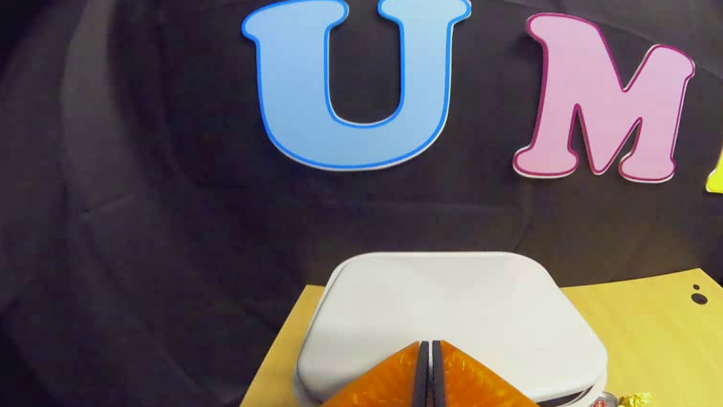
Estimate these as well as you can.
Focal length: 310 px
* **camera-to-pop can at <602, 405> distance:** 197 millimetres
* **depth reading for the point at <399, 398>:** 85 millimetres
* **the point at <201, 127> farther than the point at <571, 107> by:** 113 millimetres
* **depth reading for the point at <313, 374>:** 145 millimetres
